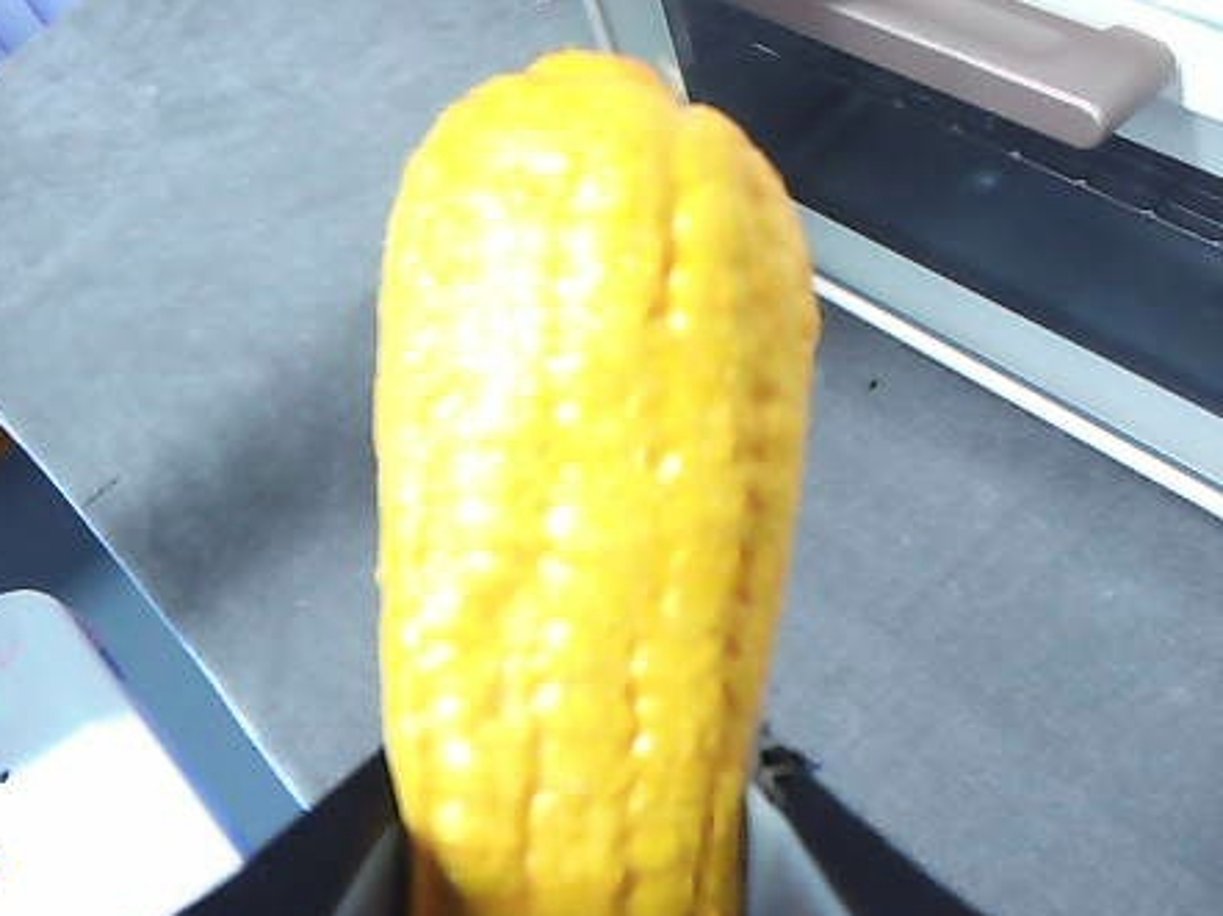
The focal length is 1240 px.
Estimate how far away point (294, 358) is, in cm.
56.4
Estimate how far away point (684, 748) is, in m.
0.102
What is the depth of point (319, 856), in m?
0.099
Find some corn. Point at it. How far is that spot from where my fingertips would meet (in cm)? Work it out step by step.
Where the fingertips would meet: at (580, 765), depth ≈ 13.4 cm
Corn: at (599, 308), depth ≈ 9.8 cm
Forward = object depth - fingertip depth = 9.8 - 13.4 = -3.6 cm
Right of the fingertips ≈ 0.2 cm
Down from the fingertips ≈ -4.3 cm
Total distance = √(forward² + right² + down²) = √((-3.6)² + 0.2² + (-4.3)²) = 5.6 cm
